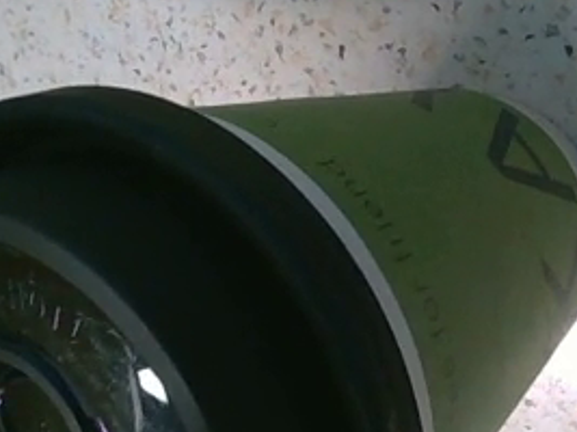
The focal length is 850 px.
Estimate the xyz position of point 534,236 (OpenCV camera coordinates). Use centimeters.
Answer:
(4.3, 0.4, 14.3)

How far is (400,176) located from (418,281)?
0.066ft

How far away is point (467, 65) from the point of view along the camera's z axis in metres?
0.191

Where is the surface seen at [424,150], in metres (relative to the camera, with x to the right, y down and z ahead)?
(0.022, -0.011, 0.136)

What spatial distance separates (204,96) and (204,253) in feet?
0.516

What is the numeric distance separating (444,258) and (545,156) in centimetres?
5.7

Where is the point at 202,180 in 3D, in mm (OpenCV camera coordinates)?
(-10, -4, 99)

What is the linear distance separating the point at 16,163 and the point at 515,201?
3.11 inches

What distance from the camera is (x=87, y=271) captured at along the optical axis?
0.092m

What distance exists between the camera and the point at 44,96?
4.36 inches

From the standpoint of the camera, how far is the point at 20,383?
0.357 ft

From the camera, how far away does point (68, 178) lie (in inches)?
4.02

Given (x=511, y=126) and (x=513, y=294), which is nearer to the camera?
(x=513, y=294)

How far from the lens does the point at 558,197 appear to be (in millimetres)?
158

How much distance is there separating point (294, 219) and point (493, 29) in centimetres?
10.5

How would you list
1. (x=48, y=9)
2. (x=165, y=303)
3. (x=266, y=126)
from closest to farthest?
(x=165, y=303) < (x=266, y=126) < (x=48, y=9)

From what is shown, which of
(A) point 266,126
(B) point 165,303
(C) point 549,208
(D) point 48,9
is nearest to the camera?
(B) point 165,303

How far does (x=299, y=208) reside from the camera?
101 mm

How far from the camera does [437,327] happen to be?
110mm

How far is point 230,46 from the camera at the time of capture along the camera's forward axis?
0.777ft

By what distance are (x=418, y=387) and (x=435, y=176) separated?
0.129 feet

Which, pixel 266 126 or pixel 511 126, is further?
pixel 511 126
